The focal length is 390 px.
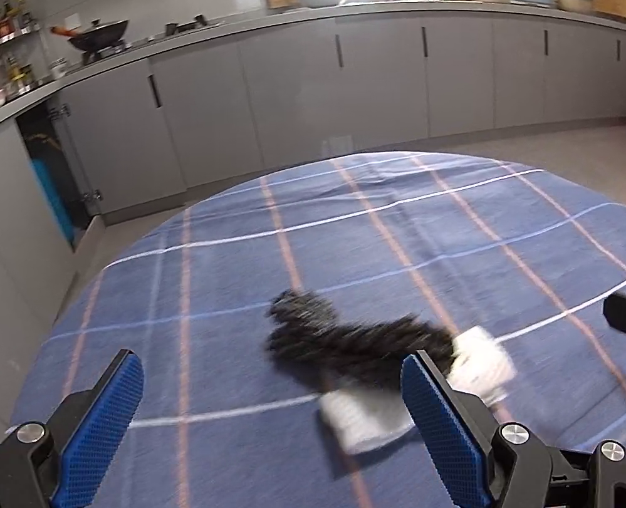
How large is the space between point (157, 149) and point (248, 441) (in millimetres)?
1656

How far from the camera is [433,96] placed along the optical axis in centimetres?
174.0

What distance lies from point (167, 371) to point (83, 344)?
3.32 inches

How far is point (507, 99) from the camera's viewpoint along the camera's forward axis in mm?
1819

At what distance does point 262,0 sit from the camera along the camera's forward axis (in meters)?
1.79

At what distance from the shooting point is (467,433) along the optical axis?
7.6 cm

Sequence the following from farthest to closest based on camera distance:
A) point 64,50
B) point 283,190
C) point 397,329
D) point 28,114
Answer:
point 64,50 → point 28,114 → point 283,190 → point 397,329

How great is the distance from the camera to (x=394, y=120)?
5.817 ft

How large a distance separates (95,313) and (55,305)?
1.11 m

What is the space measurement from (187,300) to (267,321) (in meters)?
0.07

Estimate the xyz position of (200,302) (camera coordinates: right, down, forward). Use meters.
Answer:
(-0.089, 0.039, 0.296)

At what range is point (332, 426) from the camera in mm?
201

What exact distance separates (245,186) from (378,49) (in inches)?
57.00

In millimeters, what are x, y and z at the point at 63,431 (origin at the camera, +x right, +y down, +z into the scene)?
(-54, 40, 66)

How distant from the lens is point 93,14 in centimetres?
157.6

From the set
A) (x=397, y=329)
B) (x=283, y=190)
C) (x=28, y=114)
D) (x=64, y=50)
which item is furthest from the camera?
(x=64, y=50)

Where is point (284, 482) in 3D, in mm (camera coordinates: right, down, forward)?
(-12, 119, 176)

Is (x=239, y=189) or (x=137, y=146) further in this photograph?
(x=137, y=146)

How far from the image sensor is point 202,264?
334 mm

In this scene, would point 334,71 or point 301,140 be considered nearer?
point 334,71

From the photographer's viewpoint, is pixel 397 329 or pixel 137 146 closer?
pixel 397 329

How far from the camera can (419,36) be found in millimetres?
1554
